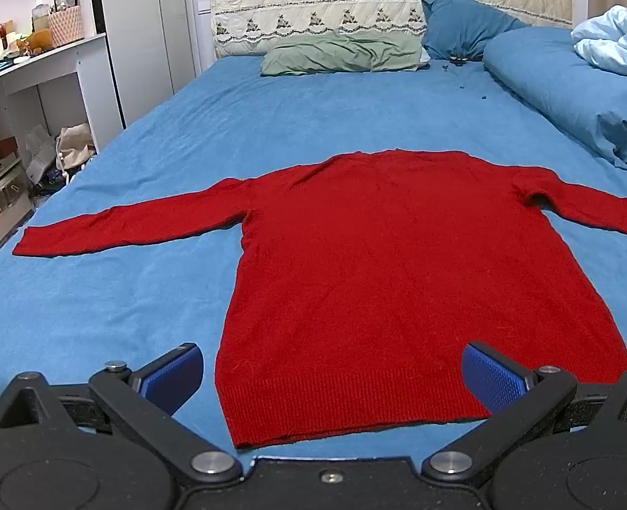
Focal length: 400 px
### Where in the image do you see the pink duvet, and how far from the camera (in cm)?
Not in frame

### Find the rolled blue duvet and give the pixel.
column 618, row 123

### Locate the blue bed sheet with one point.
column 120, row 302

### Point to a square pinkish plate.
Square pinkish plate not visible

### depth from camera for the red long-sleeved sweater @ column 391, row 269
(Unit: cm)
Around 35.0 cm

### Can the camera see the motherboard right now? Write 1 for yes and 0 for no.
0

